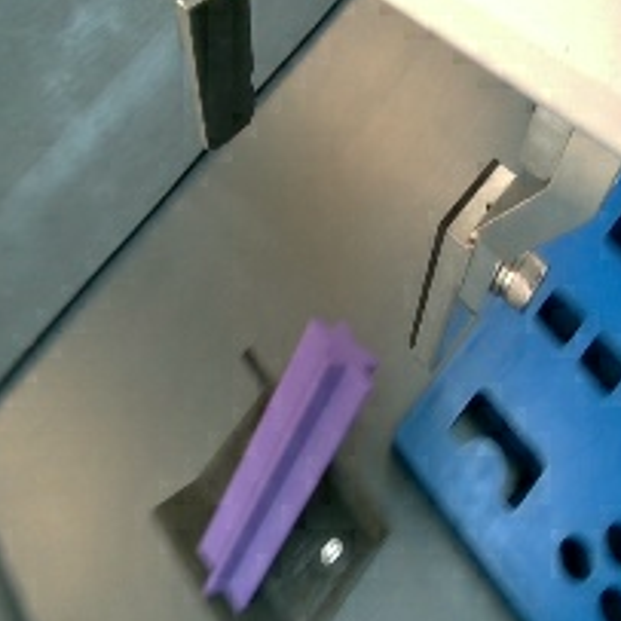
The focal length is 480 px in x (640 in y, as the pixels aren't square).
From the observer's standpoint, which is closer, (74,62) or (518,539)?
(518,539)

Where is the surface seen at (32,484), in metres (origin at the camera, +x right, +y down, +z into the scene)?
(-0.223, 0.105, 0.373)

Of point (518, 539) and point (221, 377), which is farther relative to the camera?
point (221, 377)

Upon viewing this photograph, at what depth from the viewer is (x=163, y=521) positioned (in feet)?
1.040

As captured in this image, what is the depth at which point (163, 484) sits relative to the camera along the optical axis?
0.360 m

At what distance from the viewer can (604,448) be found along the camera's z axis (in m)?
0.285

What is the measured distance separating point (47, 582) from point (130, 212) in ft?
0.755

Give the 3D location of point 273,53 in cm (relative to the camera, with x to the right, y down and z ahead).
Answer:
(-3.4, -18.0, 44.2)

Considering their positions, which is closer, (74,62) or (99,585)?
(99,585)

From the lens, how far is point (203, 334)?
1.277 feet

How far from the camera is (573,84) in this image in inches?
2.89

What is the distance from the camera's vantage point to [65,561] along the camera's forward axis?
1.161 ft

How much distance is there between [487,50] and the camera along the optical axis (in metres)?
0.080

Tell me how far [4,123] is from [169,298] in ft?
0.537

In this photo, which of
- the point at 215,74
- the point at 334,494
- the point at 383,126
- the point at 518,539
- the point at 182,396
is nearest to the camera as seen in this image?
the point at 215,74

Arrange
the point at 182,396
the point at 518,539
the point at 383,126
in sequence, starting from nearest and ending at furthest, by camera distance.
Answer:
the point at 518,539, the point at 182,396, the point at 383,126

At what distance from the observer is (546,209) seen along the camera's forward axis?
0.330 ft

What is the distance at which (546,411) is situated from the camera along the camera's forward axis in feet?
0.966

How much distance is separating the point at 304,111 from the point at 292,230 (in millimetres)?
92

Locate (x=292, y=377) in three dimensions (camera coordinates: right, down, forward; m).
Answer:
(-0.010, 0.028, 0.268)

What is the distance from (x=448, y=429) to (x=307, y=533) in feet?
0.367

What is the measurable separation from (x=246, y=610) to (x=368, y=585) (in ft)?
0.273

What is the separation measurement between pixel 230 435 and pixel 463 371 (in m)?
0.171
